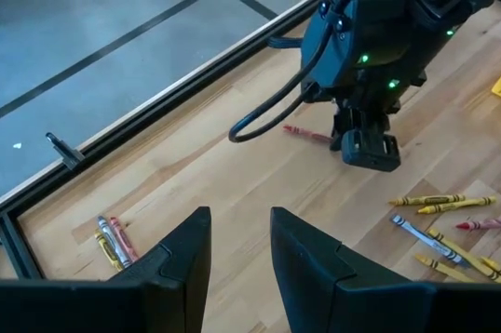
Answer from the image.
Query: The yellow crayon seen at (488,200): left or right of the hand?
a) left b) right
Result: b)
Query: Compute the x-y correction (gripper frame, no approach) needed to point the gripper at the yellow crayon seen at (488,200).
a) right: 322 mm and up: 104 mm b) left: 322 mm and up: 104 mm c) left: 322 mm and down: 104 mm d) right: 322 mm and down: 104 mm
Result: d)
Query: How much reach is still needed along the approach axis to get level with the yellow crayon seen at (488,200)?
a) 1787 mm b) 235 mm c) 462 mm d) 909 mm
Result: b)
